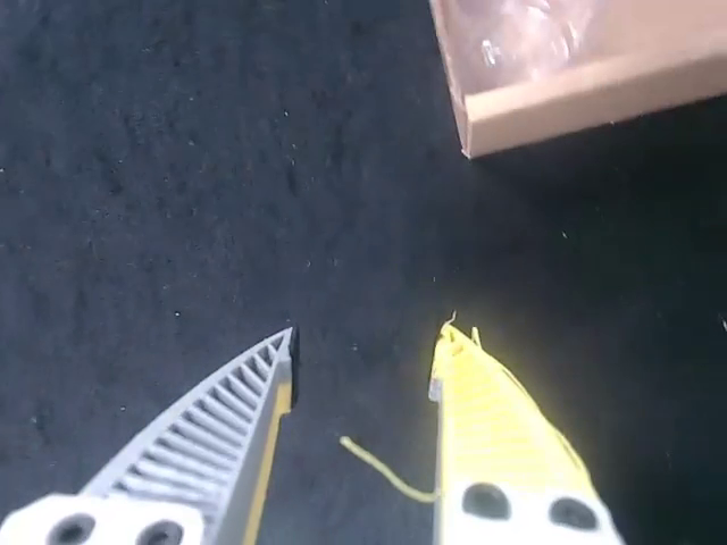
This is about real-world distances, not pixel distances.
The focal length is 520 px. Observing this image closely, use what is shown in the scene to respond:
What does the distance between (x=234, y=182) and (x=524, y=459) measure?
16.9cm

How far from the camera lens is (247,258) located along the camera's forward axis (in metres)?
0.22

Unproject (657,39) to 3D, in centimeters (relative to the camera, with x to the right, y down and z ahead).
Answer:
(10.7, -7.9, 18.0)

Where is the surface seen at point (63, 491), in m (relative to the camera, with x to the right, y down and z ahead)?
(-0.130, 0.102, 0.235)

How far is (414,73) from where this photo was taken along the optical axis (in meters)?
0.20

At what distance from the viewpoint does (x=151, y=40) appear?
0.23 m

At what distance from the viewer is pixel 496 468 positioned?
0.09 metres

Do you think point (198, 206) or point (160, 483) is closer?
point (160, 483)

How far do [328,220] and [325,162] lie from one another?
0.078ft

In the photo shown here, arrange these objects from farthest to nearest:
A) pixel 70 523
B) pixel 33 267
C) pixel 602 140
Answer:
pixel 33 267 > pixel 602 140 > pixel 70 523

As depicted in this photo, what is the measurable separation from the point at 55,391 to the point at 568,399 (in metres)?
0.22

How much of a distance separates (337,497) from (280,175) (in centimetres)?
13.2

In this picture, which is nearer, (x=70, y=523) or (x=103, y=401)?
(x=70, y=523)

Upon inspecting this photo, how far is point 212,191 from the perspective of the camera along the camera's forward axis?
0.22m

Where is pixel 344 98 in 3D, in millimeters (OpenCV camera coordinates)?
(-2, -68, 209)

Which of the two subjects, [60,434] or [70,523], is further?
[60,434]

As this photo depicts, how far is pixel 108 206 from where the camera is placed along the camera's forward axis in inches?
9.25

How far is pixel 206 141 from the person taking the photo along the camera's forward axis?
0.735ft

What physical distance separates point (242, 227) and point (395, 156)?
2.78 inches

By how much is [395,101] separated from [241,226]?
0.267 ft

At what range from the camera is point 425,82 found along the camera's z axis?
20.1 centimetres

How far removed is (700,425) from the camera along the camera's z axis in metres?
0.17

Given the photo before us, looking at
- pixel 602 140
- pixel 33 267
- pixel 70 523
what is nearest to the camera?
pixel 70 523
